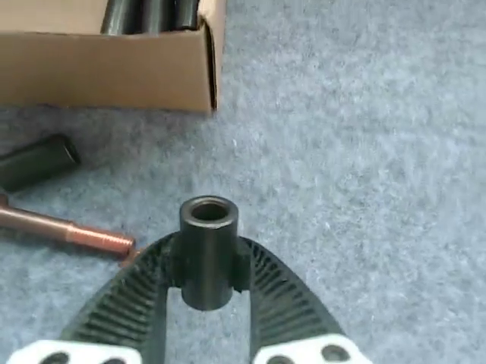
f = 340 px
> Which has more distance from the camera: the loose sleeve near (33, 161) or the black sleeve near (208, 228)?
the loose sleeve
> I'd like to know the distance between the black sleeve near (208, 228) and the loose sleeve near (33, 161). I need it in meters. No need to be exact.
0.11 meters
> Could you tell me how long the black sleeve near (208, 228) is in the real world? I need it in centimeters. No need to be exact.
4 centimeters
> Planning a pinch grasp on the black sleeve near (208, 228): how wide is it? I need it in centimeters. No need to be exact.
2 centimeters
